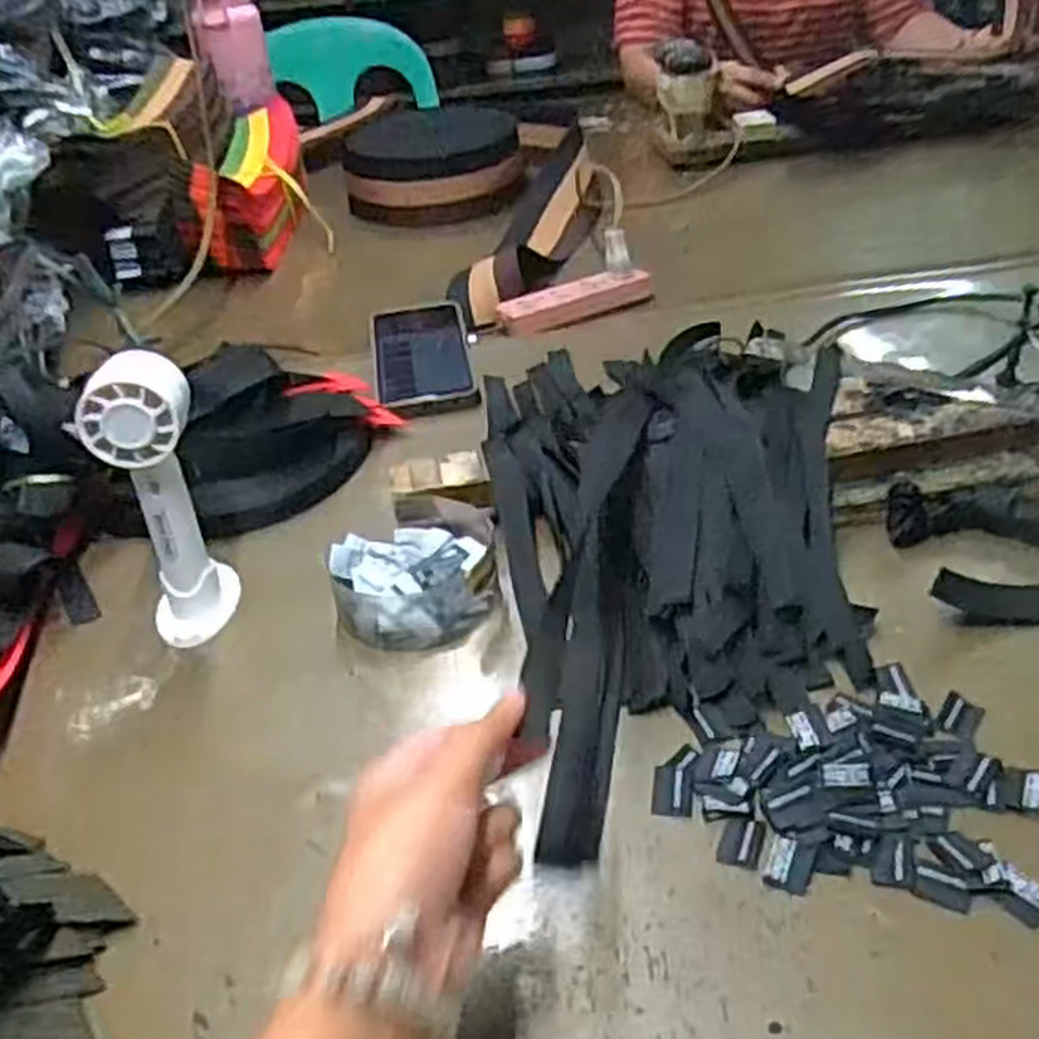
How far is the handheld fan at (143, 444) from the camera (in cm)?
57.3
